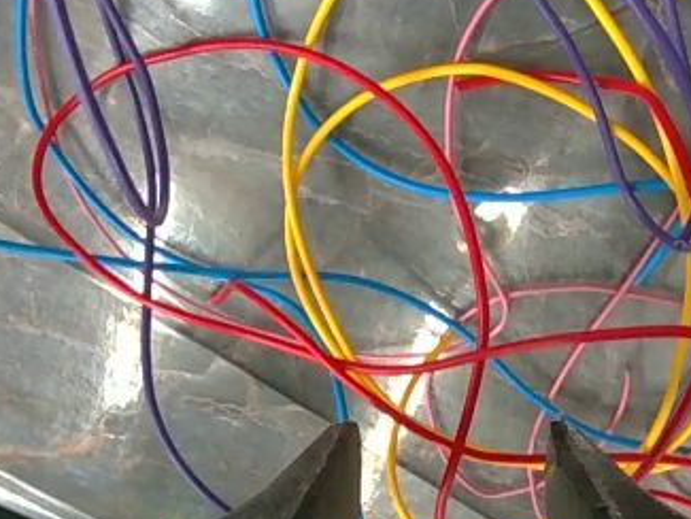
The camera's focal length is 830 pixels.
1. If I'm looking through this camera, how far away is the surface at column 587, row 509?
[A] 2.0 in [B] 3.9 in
[B] 3.9 in
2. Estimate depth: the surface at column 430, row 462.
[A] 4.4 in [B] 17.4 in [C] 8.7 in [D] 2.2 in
[C] 8.7 in
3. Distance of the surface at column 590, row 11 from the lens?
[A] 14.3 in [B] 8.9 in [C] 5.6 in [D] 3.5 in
[C] 5.6 in
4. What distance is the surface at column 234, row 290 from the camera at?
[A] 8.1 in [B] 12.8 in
[A] 8.1 in
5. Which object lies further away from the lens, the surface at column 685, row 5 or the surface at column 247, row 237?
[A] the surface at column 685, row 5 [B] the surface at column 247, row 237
[B] the surface at column 247, row 237
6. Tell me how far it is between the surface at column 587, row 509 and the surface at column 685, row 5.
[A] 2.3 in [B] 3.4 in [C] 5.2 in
[B] 3.4 in
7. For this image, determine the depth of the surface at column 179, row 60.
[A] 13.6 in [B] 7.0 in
[B] 7.0 in
